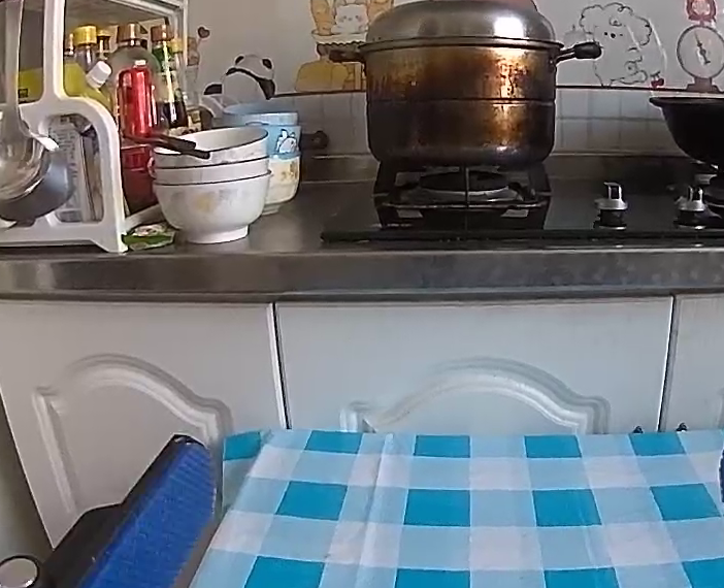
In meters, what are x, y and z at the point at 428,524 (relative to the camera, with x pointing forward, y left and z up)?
(0.518, -0.052, -0.199)

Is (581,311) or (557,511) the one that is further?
(581,311)

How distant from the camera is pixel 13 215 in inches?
24.33

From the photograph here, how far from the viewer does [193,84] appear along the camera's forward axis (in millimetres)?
1110

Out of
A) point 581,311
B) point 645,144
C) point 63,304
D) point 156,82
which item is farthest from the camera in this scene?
point 645,144

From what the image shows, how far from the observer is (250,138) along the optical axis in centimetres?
71.0

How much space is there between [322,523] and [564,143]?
0.815 m

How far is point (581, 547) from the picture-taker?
46.7 centimetres

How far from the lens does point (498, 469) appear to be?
0.593m

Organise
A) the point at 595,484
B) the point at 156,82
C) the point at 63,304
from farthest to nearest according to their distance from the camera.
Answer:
1. the point at 156,82
2. the point at 63,304
3. the point at 595,484

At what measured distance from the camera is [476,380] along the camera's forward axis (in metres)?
0.645

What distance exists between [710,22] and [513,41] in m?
0.561

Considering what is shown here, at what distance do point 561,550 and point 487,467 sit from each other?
0.454ft

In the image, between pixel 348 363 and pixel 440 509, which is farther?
pixel 348 363

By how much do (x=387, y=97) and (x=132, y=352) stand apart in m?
0.430

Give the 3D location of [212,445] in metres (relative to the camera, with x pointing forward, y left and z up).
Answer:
(0.707, 0.176, -0.174)

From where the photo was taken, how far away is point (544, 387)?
63.9 centimetres

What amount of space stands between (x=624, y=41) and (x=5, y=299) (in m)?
1.055

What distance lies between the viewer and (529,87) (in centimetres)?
72.3

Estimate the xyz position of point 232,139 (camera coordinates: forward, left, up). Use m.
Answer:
(0.714, 0.155, 0.177)

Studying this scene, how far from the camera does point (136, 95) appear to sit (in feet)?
2.454

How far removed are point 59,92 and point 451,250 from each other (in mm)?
450

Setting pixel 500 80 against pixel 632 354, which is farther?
pixel 500 80
